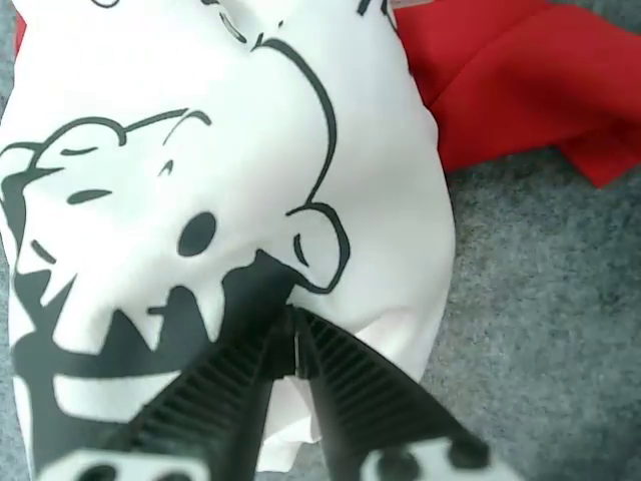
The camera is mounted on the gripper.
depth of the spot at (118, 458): 7.4 centimeters.
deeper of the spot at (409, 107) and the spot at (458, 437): The spot at (409, 107).
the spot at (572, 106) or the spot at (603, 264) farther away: The spot at (603, 264).
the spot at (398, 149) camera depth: 12.3 centimeters.
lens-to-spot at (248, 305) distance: 11.3 centimeters.
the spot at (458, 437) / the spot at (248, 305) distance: 5.7 centimeters.
